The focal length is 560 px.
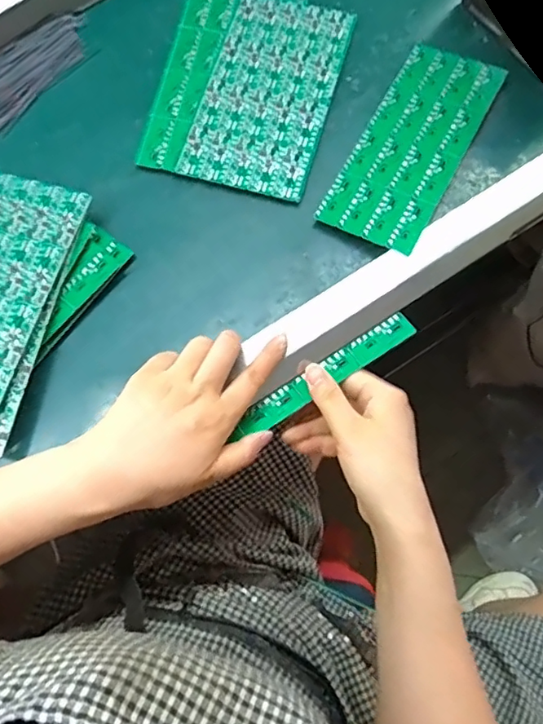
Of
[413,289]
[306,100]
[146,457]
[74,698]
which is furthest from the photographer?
[306,100]

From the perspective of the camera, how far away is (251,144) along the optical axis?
0.452 meters

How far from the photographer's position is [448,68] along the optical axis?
1.521ft

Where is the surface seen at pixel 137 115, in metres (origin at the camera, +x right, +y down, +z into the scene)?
(-0.112, -0.206, 0.468)

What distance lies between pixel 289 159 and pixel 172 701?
37.4 centimetres

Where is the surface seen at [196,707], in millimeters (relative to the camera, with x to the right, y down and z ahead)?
(-33, 153, 248)

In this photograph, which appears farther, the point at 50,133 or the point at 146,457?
the point at 50,133

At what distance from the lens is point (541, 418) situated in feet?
3.255

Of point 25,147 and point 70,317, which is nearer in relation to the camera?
point 70,317

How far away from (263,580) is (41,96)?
1.537 ft

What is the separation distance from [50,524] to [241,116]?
341 millimetres

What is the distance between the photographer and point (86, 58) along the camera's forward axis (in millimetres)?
489

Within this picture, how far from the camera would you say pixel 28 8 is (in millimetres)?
474

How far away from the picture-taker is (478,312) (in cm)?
99.7

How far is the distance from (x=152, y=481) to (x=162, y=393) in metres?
0.055

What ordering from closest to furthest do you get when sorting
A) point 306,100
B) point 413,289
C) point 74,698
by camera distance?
point 74,698, point 413,289, point 306,100

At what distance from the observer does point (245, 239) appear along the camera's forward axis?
17.33 inches

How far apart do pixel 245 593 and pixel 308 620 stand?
0.191ft

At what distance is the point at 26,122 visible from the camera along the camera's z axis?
0.475 metres

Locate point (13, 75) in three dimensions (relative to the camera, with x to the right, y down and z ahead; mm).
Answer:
(-223, -247, 483)

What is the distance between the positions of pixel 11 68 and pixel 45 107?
49 millimetres

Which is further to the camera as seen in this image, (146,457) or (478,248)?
(478,248)

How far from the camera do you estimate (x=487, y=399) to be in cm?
106.6
